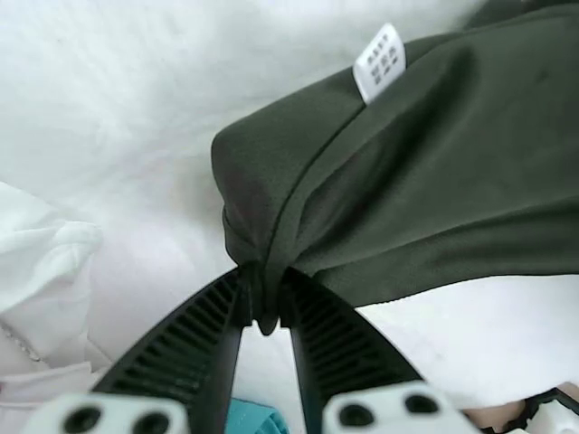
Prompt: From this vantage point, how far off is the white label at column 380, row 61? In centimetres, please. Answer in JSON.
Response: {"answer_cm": 13.2}

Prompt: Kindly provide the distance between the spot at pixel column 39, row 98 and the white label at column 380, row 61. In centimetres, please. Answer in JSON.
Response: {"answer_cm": 12.0}

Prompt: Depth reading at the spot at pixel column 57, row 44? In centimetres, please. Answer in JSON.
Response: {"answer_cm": 13.9}

